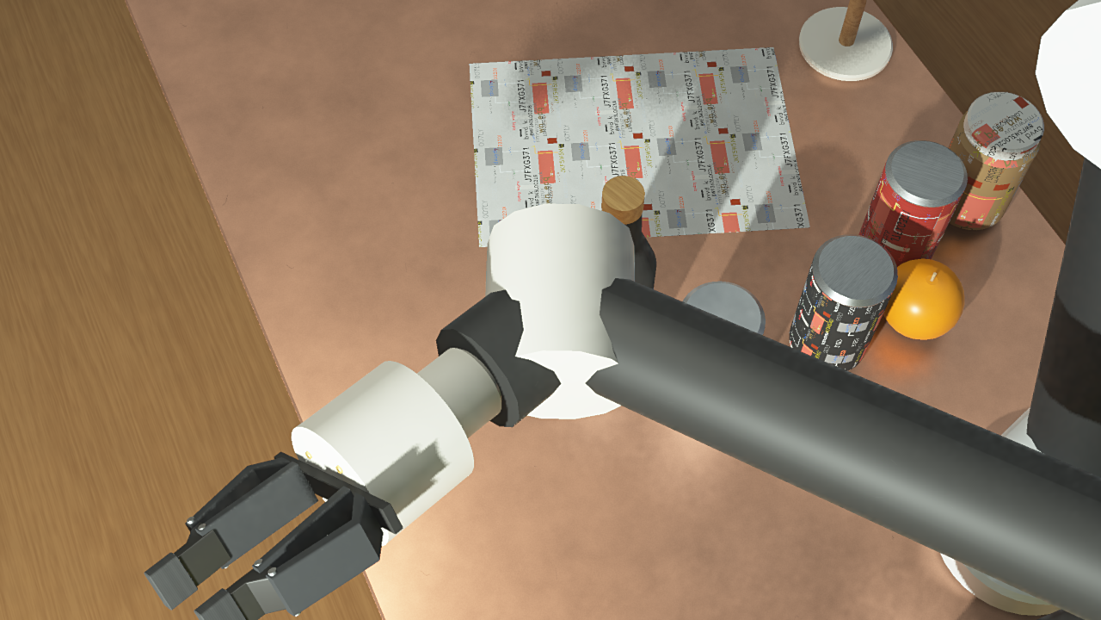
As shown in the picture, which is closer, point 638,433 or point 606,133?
point 638,433

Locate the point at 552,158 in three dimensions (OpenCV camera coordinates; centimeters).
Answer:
(0.2, -14.0, 122.3)

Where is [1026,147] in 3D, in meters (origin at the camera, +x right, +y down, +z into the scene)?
(0.390, -0.133, 1.083)

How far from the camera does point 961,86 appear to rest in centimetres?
218.7

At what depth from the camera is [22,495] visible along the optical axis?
182.6 centimetres

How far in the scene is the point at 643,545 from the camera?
1.038 meters

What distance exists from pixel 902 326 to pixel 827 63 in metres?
0.304

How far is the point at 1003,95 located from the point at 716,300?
323mm

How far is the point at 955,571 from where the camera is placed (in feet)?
3.338

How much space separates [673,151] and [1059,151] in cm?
114.2

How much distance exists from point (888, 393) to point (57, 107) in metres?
1.789

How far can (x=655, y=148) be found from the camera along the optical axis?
122.9 cm

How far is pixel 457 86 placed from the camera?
126.4 centimetres

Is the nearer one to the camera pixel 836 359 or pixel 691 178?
pixel 836 359

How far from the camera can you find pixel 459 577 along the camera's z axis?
102.5cm

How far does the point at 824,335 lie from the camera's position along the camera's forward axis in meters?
1.059

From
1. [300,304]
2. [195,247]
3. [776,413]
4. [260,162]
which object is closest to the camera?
[776,413]
